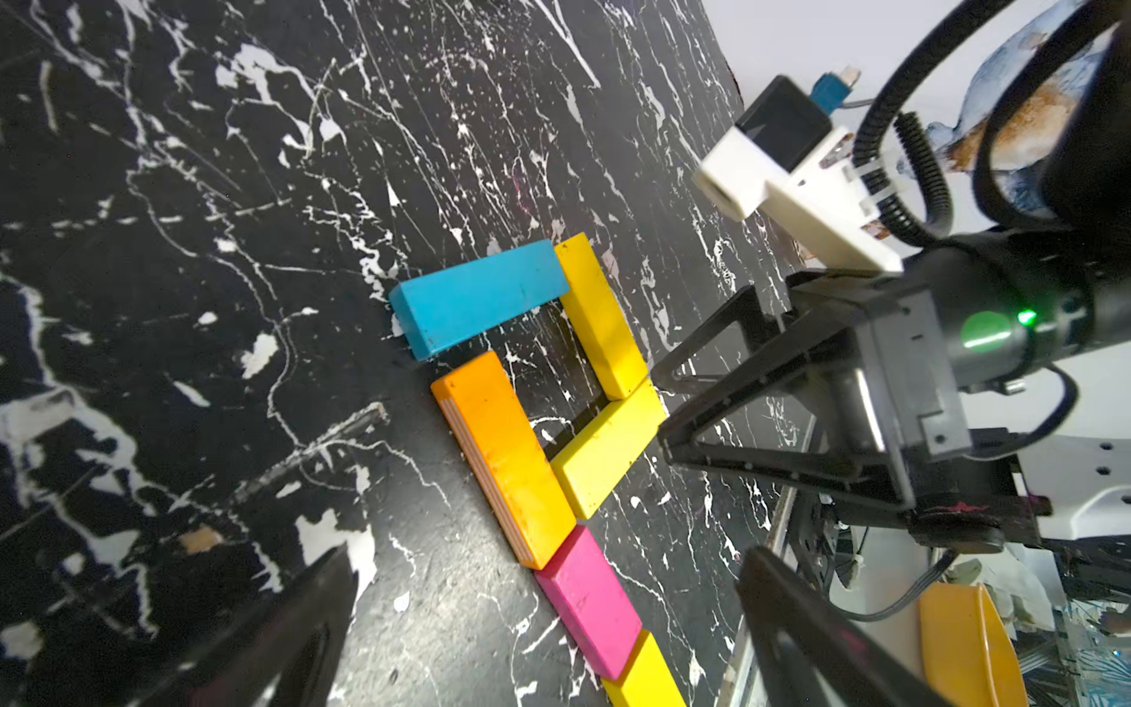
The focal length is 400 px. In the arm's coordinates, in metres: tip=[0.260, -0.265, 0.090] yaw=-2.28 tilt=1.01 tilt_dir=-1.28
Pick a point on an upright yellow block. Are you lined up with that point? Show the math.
Upright yellow block: pixel (604, 324)
Going straight down, the gripper lands at: (420, 540)
Error right in the image ≈ 0.086 m
Error up in the image ≈ 0.099 m
Image right, in the arm's axes = (cos(yaw), sin(yaw)) = (cos(-2.28), sin(-2.28)) = (-0.651, -0.759)
Image up, in the arm's axes = (-sin(yaw), cos(yaw)) = (0.759, -0.651)
Move = error right · image right + error up · image up = 0.086 · (-0.651, -0.759) + 0.099 · (0.759, -0.651) = (0.019, -0.130) m
New position = tip + move = (0.260, -0.265) + (0.019, -0.130) = (0.279, -0.395) m
Distance to move = √(0.019² + (-0.130)²) = 0.131 m
Lined up (within 0.02 m)? 0.131 ≥ 0.02, so no
